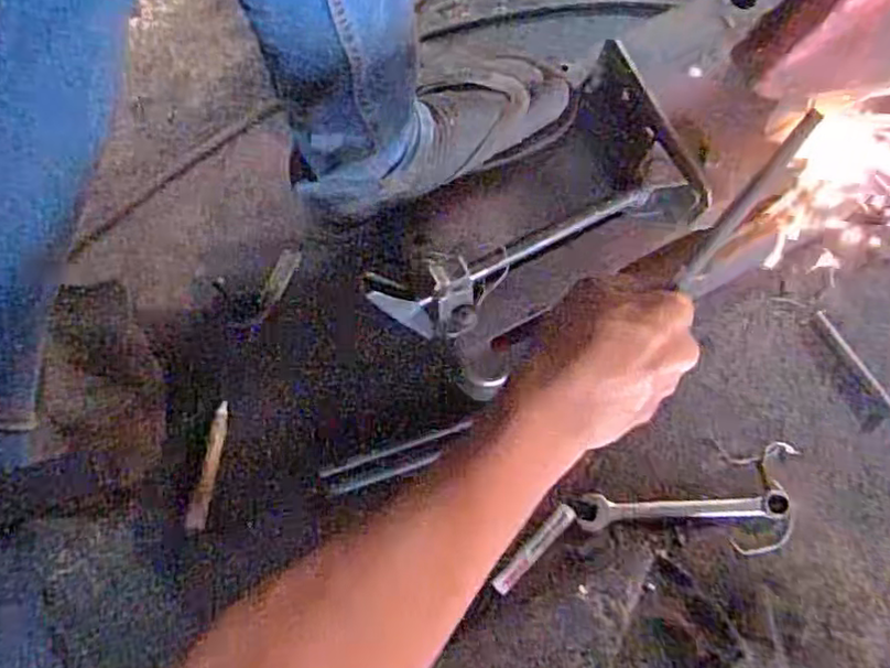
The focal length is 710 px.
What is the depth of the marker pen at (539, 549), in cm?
64.7
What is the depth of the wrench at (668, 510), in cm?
66.0
